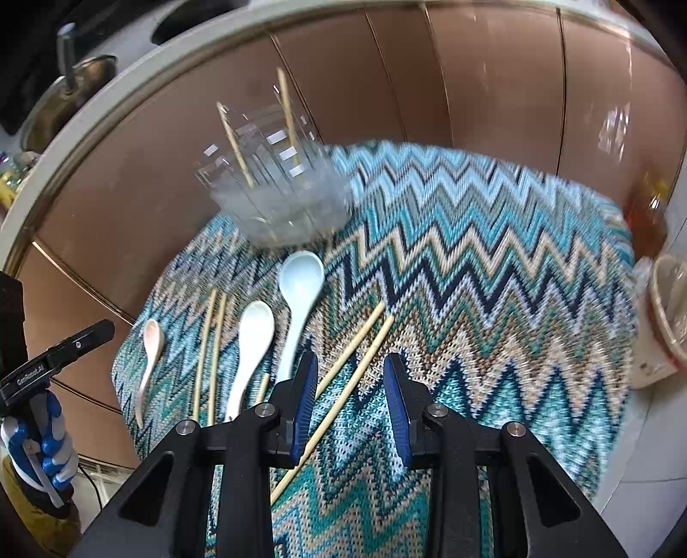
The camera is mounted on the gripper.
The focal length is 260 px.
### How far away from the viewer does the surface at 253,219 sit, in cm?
27.3

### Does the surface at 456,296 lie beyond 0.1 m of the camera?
yes

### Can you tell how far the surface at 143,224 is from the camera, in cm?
35.1

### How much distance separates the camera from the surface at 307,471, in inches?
6.4

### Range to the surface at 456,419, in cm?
7.2

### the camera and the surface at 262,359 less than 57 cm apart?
yes

